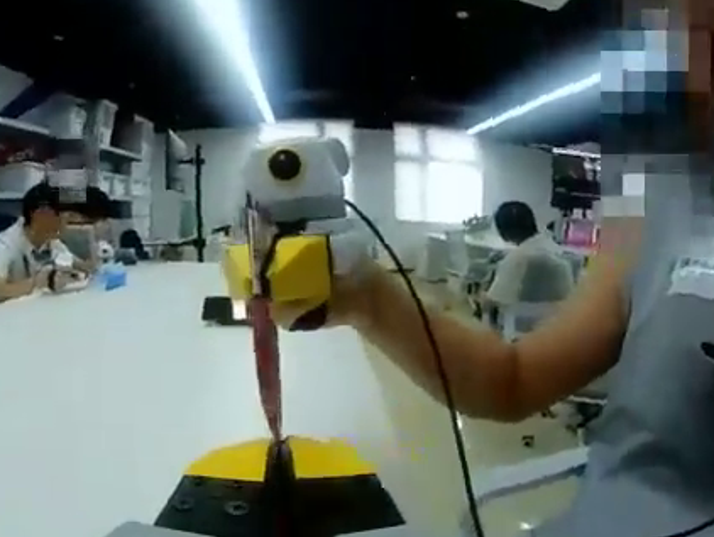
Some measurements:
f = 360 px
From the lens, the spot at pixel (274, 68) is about 3.49 m away.
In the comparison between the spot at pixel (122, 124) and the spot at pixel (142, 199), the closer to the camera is the spot at pixel (122, 124).
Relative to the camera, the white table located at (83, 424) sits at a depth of 0.34 m.
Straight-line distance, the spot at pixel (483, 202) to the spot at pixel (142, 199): 4.96 m.
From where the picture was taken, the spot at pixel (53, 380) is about 0.42 m away.
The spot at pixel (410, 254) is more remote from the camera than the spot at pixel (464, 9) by 3.01 m.
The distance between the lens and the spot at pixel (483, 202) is 5.34 m.
